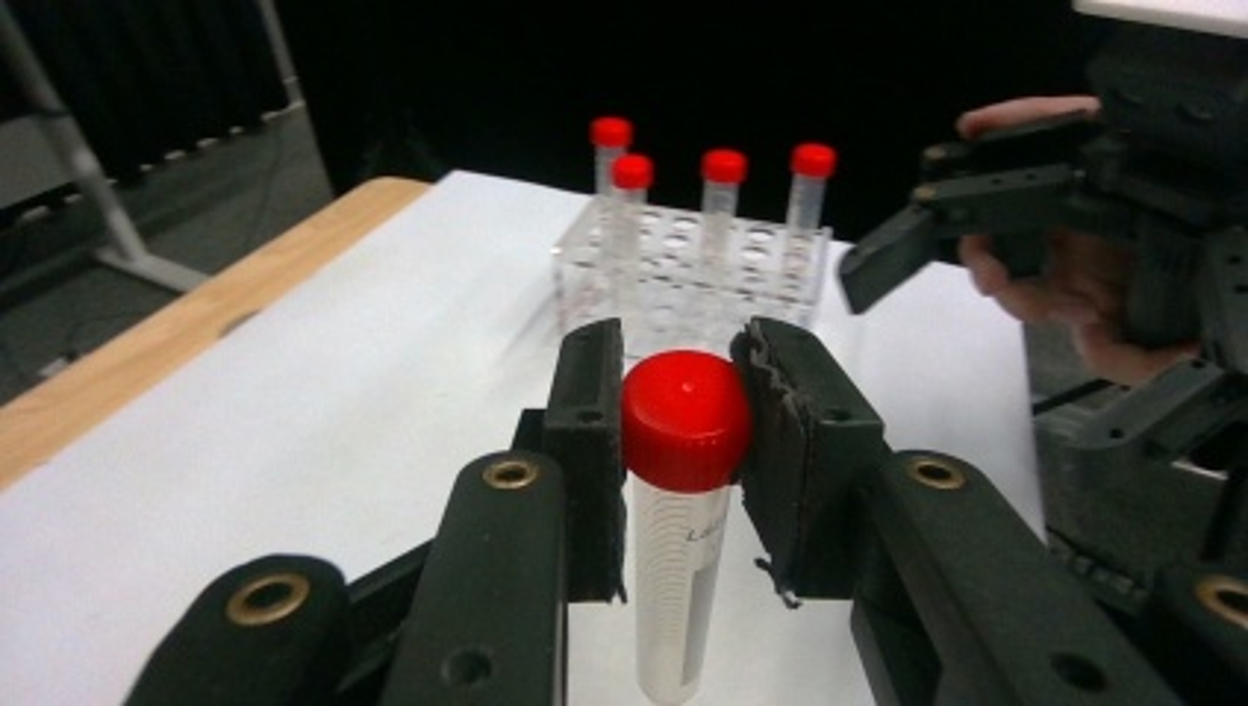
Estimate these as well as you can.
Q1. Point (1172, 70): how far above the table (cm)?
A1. 22

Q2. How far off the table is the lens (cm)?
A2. 27

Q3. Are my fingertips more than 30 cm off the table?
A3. No.

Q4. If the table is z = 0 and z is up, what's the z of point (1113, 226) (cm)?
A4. 17

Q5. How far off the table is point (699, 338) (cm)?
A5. 2

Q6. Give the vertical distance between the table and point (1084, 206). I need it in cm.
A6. 17

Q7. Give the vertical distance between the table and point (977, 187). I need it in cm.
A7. 17

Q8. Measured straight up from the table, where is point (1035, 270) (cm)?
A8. 14

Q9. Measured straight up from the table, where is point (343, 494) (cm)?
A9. 0

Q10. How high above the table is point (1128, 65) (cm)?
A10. 22

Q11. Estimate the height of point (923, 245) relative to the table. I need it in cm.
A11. 15

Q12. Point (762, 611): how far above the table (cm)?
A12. 0

